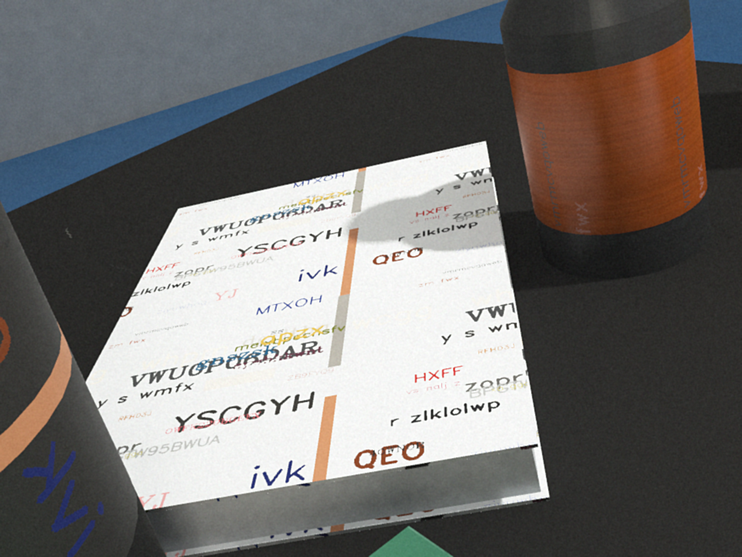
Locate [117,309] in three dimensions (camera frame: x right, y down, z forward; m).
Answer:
(-0.093, 0.011, 0.352)

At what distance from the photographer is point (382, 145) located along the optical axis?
43.4cm

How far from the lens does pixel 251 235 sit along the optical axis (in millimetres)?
339

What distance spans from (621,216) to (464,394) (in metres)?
0.08

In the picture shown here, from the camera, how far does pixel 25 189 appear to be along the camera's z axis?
10.076 feet

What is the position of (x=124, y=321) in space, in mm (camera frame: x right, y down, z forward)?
(-78, 14, 304)

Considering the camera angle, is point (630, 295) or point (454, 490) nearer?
point (454, 490)

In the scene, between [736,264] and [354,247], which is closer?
[736,264]

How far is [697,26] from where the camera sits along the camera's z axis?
280.9cm

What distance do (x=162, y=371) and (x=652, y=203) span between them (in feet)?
0.48

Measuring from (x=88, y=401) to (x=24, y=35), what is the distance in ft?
11.25

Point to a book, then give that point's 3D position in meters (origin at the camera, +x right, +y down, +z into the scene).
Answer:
(325, 361), at (-0.012, 0.022, 0.253)

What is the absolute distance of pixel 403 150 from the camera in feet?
1.38

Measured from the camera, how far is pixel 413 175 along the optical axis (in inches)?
13.77

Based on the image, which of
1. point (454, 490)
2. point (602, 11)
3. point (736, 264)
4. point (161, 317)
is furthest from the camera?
point (161, 317)

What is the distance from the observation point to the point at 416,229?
0.31 m

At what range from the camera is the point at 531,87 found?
267mm
